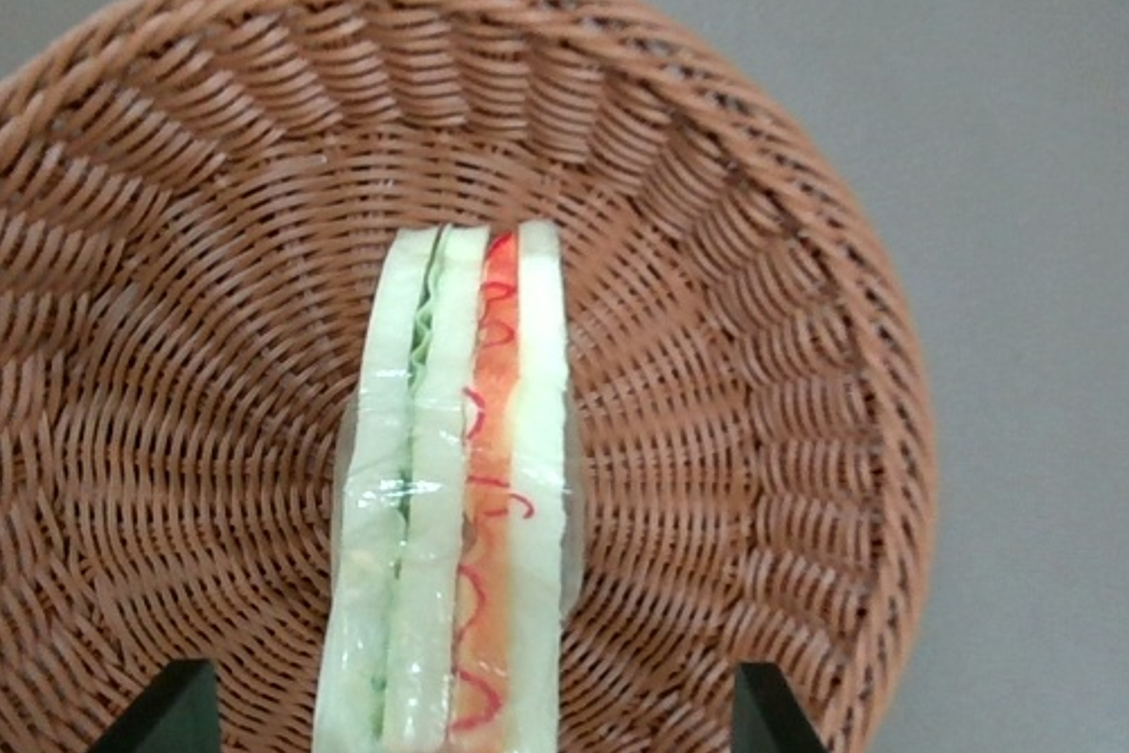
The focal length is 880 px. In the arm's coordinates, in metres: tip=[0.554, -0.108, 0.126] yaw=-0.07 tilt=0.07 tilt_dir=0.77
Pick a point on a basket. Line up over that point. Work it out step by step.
Basket: at (93, 406)
Going straight down, the gripper lands at: (483, 653)
Offset right in the picture ≈ -0.122 m
Offset up in the picture ≈ 0.038 m
Picture right, in the arm's axes = (cos(yaw), sin(yaw)) = (cos(-0.07), sin(-0.07)) = (0.998, -0.070)
Picture up, in the arm's axes = (-sin(yaw), cos(yaw)) = (0.070, 0.998)
Move = offset right × picture right + offset up × picture up = -0.122 × (0.998, -0.070) + 0.038 × (0.070, 0.998) = (-0.119, 0.046) m
Target = tip + move = (0.554, -0.108) + (-0.119, 0.046) = (0.435, -0.062) m
Length of the move = √((-0.119)² + 0.046²) = 0.128 m
Lined up before the move (within 0.02 m)? 0.128 ≥ 0.02, so no
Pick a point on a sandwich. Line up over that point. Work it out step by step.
Sandwich: at (449, 542)
Going straight down, the gripper lands at: (483, 653)
Offset right in the picture ≈ -0.007 m
Offset up in the picture ≈ 0.019 m
Picture right, in the arm's axes = (cos(yaw), sin(yaw)) = (cos(-0.07), sin(-0.07)) = (0.998, -0.070)
Picture up, in the arm's axes = (-sin(yaw), cos(yaw)) = (0.070, 0.998)
Move = offset right × picture right + offset up × picture up = -0.007 × (0.998, -0.070) + 0.019 × (0.070, 0.998) = (-0.006, 0.019) m
Target = tip + move = (0.554, -0.108) + (-0.006, 0.019) = (0.548, -0.089) m
Length of the move = √((-0.006)² + 0.019²) = 0.01992 m
Lined up before the move (within 0.02 m)? 0.01992 < 0.02, so yes
